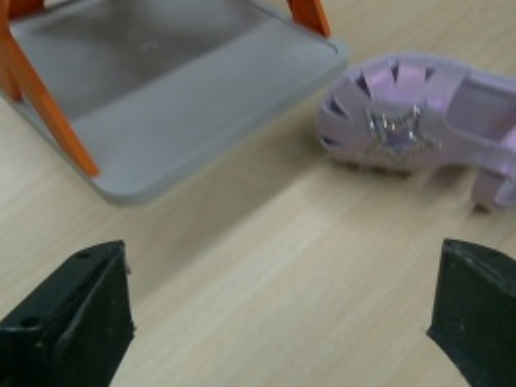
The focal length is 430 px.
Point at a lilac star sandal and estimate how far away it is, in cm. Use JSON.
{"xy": [418, 112], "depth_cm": 23.7}
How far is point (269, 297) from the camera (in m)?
0.23
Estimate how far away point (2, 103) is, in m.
0.33
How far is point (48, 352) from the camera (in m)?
0.06
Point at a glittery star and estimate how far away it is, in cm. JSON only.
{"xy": [401, 140], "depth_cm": 24.8}
